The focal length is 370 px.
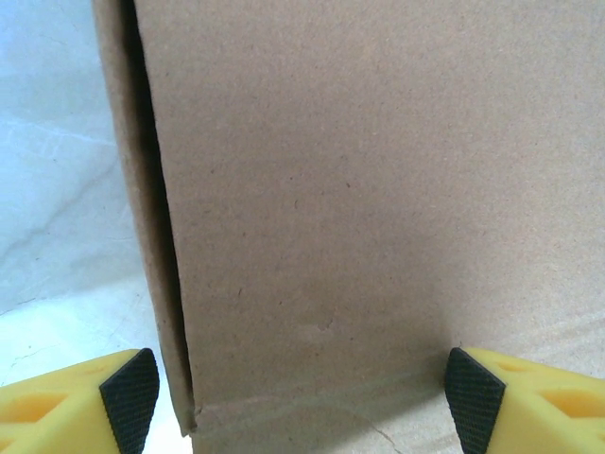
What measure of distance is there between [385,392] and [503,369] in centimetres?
3.1

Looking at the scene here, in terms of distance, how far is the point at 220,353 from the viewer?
8.2cm

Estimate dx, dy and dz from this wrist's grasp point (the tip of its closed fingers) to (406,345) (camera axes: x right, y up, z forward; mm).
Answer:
(27, 6, 1)

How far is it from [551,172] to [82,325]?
143 mm

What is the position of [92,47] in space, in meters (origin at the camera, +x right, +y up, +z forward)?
(-0.062, 0.054, 0.110)

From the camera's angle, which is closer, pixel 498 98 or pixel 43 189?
pixel 498 98

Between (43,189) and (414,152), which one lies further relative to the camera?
(43,189)

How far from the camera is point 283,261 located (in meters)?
0.081

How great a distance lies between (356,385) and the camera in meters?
0.092

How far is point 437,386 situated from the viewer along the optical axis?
0.325 feet

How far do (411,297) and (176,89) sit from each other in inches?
2.74

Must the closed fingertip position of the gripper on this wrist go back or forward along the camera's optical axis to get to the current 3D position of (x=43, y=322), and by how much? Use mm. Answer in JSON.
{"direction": "forward", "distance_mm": 21}

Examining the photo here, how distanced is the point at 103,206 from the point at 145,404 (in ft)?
0.202

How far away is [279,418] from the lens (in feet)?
0.291

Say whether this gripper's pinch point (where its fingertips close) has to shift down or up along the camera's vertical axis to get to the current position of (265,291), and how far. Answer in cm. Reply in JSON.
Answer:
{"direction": "up", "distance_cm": 2.1}

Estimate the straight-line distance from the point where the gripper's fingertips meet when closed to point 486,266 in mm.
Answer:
54

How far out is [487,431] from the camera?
0.243 feet

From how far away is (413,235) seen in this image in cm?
8.8

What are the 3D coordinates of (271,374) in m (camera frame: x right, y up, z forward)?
(-0.006, -0.034, 0.086)

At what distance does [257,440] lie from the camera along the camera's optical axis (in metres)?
0.089

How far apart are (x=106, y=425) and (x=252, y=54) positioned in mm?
76

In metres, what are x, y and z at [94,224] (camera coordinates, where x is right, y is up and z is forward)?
(-0.063, 0.001, 0.115)

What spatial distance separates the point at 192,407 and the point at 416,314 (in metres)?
0.057

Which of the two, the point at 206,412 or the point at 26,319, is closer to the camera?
the point at 206,412

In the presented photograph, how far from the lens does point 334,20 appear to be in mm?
72
